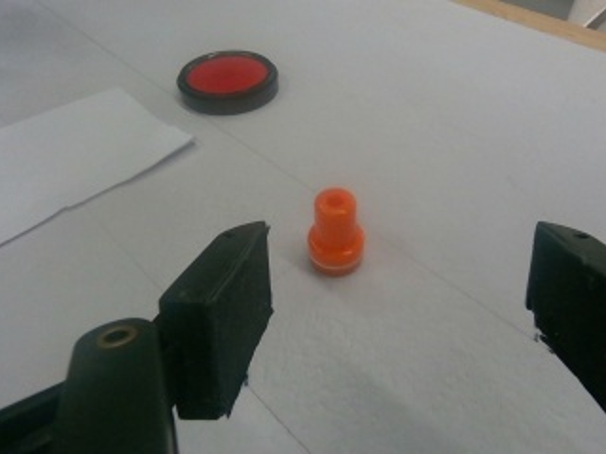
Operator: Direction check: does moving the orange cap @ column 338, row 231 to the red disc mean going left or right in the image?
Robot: left
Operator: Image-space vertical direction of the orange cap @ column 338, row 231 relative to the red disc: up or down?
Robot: down
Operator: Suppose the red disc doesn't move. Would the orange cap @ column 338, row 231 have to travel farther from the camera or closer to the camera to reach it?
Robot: farther
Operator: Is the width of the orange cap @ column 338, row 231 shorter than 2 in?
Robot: yes
